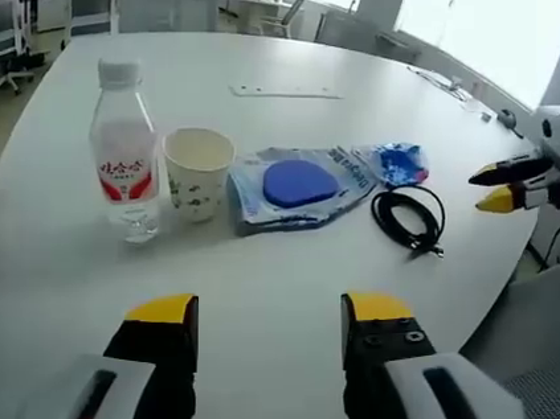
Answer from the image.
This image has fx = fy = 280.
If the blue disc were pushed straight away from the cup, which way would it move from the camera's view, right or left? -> right
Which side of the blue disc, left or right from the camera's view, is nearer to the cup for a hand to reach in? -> left
